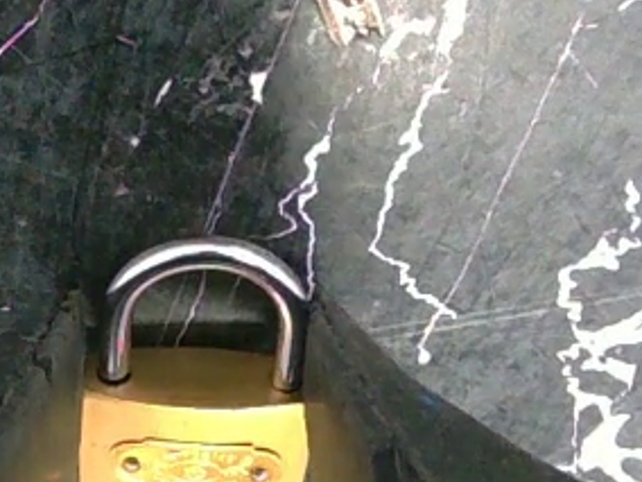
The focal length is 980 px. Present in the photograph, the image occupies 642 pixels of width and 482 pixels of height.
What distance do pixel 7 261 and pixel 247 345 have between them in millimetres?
40

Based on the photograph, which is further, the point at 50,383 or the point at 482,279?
the point at 482,279

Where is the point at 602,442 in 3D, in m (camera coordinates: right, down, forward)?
(0.051, 0.037, 0.187)

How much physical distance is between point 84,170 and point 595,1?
0.072 m

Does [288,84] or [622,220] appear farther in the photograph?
[622,220]

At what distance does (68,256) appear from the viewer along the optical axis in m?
0.140

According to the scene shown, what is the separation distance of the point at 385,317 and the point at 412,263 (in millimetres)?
11

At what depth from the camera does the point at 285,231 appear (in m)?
0.145

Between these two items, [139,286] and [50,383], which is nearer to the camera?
[50,383]

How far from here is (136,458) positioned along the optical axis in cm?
14.9

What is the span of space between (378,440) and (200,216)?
5.7 centimetres

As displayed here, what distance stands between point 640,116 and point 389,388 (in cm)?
6.2

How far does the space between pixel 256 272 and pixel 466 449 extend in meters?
0.058

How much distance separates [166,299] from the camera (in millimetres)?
149

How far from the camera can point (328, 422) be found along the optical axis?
11.7 cm

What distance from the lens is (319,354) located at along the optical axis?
126 mm

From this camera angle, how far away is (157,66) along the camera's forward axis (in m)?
0.125

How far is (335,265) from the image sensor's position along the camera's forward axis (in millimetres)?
150

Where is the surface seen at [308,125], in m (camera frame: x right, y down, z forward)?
(-0.002, -0.016, 0.134)

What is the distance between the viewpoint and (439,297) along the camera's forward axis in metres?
0.158

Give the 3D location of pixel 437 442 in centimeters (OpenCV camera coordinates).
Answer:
(1.0, 1.9, 9.3)
